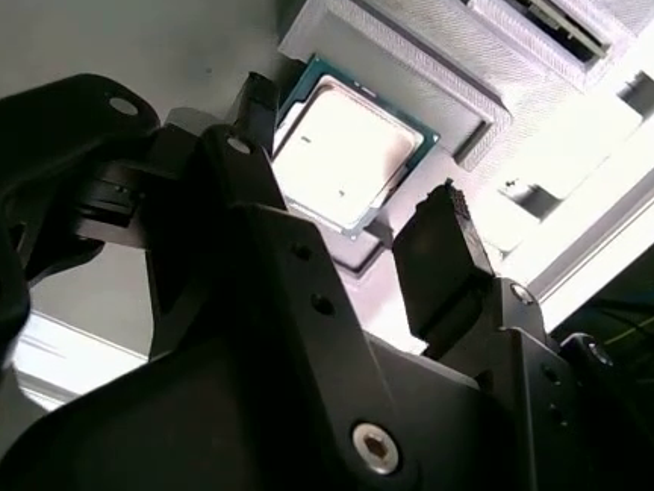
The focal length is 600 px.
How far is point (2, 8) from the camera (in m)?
0.141
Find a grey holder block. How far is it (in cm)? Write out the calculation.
Location: (336, 28)
Opposite edges: (298, 12), (497, 139)
Size in the image = √((497 - 298)² + (139 - 12)²) = 236 px
Actual size ≈ 5.8 cm
Distance = focal length × actual size / size in the image = 600 × 5.8 / 236 = 14.7 cm
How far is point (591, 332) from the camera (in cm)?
132.1
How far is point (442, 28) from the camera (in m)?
0.145
